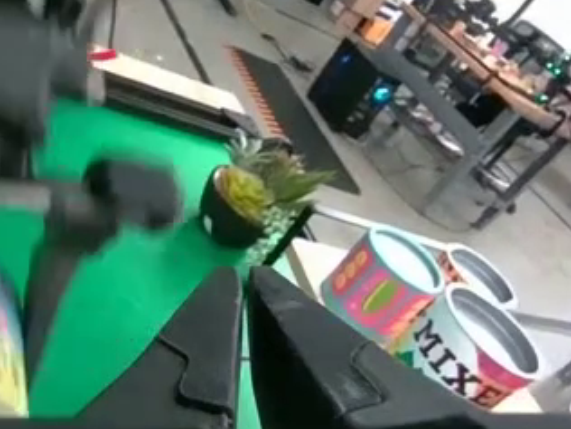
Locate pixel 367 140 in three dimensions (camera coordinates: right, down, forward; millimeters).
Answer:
(518, -487, 3971)

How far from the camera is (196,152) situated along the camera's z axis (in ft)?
2.669

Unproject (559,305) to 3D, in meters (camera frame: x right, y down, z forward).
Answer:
(1.478, 0.492, 3.493)

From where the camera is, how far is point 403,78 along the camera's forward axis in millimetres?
3738

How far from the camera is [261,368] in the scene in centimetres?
9.4

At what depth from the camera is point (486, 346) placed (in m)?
0.340

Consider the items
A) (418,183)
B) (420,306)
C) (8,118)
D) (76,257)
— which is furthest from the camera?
(418,183)

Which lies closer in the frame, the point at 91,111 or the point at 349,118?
the point at 91,111

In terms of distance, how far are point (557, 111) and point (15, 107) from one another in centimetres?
379.5

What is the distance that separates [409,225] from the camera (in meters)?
3.287

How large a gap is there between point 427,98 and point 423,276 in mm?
3398

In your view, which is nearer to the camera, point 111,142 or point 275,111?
point 111,142

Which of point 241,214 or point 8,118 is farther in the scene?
point 241,214

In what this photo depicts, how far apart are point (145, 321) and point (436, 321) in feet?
0.906

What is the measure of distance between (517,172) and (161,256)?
3.807m

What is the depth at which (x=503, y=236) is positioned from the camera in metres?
3.860

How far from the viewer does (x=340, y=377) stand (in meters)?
0.068

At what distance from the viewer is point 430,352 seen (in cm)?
33.7

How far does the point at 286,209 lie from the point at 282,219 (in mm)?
14

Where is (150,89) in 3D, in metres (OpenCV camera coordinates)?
(-0.202, -0.186, 0.859)

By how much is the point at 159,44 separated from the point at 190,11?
2.650ft

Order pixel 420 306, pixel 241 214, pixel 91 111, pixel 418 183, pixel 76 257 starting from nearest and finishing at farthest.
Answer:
pixel 76 257 < pixel 420 306 < pixel 241 214 < pixel 91 111 < pixel 418 183

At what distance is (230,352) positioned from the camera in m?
0.072
